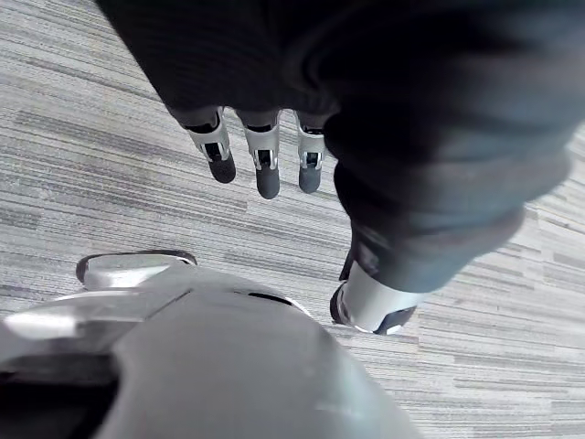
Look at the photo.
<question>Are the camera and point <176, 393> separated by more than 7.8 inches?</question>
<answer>no</answer>
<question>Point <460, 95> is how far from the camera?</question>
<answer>about 1.8 inches</answer>
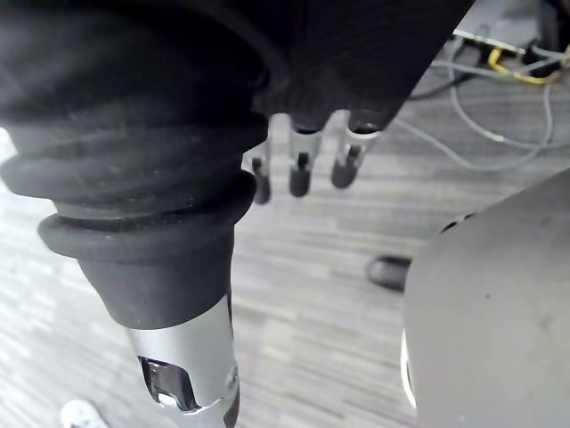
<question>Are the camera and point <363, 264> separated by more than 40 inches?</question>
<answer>no</answer>
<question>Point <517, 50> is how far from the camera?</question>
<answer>about 19.5 inches</answer>
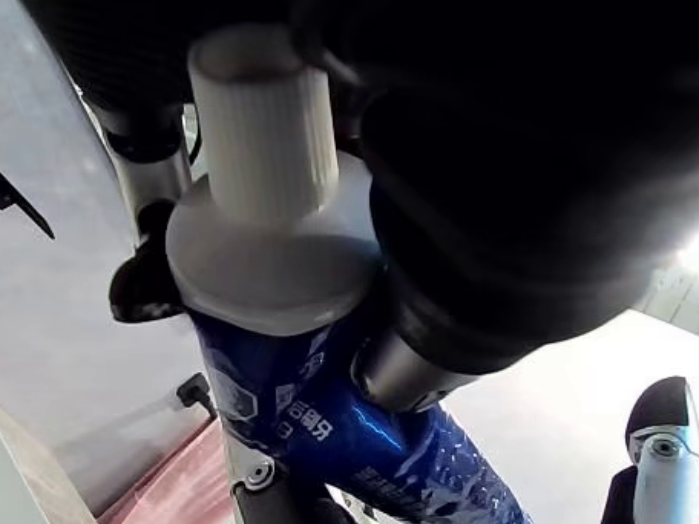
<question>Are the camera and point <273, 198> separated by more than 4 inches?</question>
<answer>no</answer>
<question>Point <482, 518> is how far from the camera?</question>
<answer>about 5.5 inches</answer>
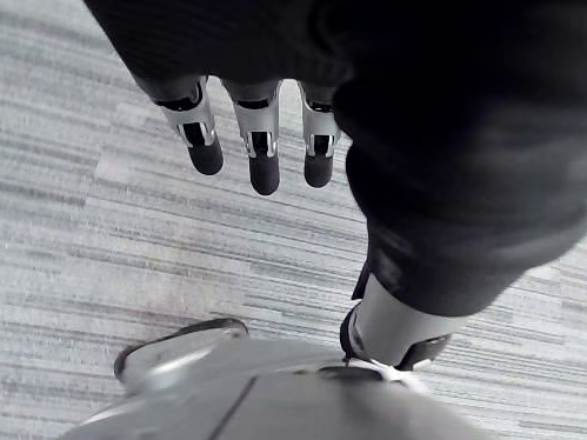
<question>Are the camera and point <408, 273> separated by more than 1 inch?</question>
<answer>yes</answer>
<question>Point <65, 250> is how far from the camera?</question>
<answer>about 20.7 inches</answer>
